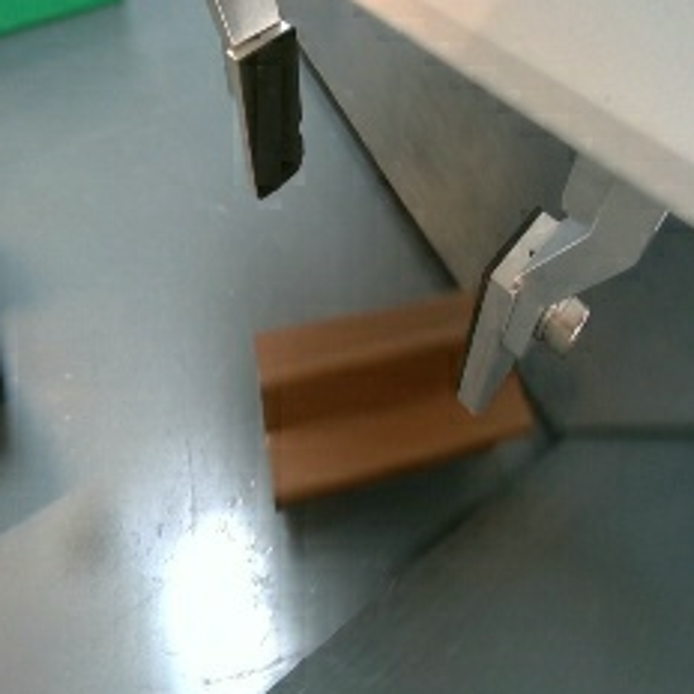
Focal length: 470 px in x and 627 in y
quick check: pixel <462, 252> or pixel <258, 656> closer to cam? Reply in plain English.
The nearer one is pixel <258, 656>.
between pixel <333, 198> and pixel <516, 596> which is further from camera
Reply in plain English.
Pixel <333, 198> sits farther back.
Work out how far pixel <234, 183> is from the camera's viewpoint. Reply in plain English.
26.6 cm.
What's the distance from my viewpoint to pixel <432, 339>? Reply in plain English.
Roughly 17.1 cm.
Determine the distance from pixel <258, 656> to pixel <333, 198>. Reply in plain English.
About 18.0 cm.
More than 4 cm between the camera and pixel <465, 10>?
Yep
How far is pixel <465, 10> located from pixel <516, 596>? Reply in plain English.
Roughly 13.3 cm in a straight line.
